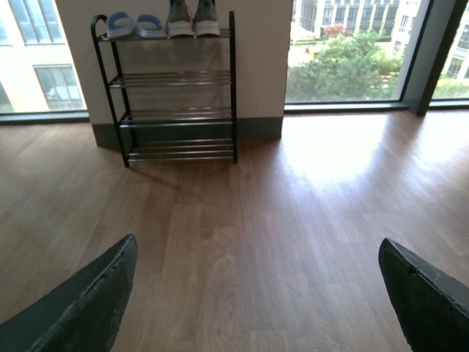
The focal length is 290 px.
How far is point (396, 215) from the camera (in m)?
0.965
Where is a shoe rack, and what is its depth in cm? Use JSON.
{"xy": [220, 149], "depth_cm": 132.6}
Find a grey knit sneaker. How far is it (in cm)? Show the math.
Position in the image: (206, 22)
Edge pixels: (194, 18), (216, 17)
Size in the image = √((216 - 194)² + (18 - 17)²) = 22 px
Physical size ≈ 7.5 cm
Depth = focal length · physical size / size in the image = 290 · 7.5 / 22 = 98.9 cm
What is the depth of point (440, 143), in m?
1.376
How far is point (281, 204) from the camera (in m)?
1.012
